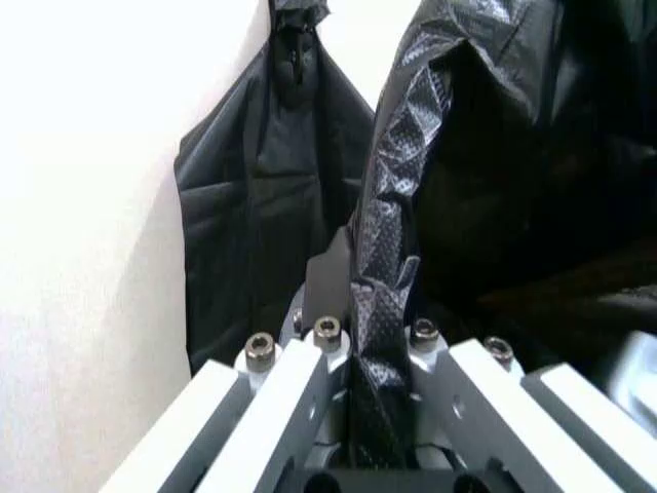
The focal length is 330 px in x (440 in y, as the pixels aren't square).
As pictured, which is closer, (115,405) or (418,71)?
(418,71)

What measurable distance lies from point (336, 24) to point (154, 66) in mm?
215

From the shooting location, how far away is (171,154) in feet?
1.172

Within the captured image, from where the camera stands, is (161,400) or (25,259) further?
(161,400)

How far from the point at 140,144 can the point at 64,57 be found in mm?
81

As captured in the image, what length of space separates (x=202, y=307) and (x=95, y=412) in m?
0.153

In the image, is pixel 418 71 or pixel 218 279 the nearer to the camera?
pixel 418 71

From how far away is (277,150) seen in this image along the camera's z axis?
1.270 feet

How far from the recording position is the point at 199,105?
362mm

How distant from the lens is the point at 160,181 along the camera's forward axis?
356mm

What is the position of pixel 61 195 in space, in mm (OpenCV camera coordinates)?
(-255, -38, 319)

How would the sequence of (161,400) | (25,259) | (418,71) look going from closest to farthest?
1. (418,71)
2. (25,259)
3. (161,400)

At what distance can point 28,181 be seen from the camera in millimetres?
307

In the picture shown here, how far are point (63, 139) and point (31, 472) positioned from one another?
0.834 feet

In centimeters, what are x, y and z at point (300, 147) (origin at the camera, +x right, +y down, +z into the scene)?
(-3.0, -9.0, 40.0)

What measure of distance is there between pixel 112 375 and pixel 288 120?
28.7 cm

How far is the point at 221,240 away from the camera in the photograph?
34.2 cm

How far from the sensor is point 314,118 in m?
0.399

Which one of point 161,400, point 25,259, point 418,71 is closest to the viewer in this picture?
point 418,71

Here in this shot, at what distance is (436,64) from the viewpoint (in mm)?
99

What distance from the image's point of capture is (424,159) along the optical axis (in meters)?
0.098

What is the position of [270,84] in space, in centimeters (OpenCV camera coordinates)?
(-6.1, -13.7, 37.2)

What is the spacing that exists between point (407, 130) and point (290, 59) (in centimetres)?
31.0
